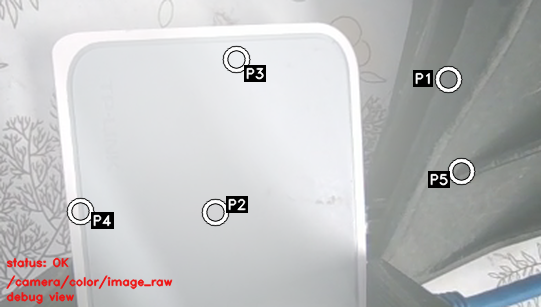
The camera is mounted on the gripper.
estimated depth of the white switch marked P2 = 13.5 cm
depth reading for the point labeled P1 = 13.6 cm
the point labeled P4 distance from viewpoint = 12.7 cm
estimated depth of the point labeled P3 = 13.5 cm
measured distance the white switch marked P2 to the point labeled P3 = 3.5 cm
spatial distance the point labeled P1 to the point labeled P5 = 2.2 cm
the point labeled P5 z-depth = 14.1 cm
